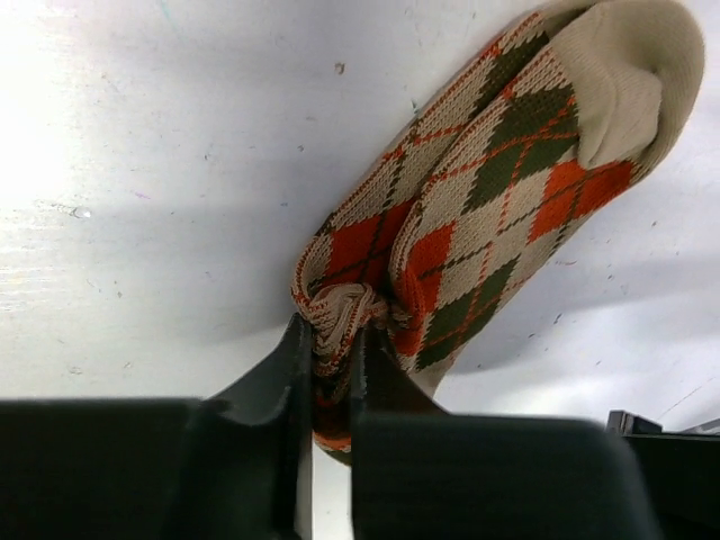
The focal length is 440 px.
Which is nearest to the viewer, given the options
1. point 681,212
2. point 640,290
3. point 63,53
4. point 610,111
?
point 63,53

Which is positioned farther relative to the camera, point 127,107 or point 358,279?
point 358,279

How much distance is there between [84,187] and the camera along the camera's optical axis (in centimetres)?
10.6

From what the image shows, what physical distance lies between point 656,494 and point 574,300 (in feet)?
0.415

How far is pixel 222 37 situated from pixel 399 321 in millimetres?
99

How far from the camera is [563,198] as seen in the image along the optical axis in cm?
16.2

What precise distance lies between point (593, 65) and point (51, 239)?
6.35 inches

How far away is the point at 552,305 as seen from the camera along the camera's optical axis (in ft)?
0.705

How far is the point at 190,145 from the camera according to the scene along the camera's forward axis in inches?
4.34

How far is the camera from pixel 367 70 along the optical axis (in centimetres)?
11.6

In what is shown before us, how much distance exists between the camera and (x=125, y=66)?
96 mm

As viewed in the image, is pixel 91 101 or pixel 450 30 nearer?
pixel 91 101

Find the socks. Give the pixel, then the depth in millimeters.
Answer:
(495,191), 148 millimeters

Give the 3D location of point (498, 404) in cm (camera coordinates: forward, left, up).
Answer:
(25.3, -8.1, -7.6)

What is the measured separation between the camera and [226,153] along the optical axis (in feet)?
0.376

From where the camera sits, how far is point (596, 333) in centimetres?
24.8

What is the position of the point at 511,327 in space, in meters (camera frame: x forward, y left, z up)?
(0.212, -0.074, -0.027)

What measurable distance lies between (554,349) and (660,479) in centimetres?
13.8
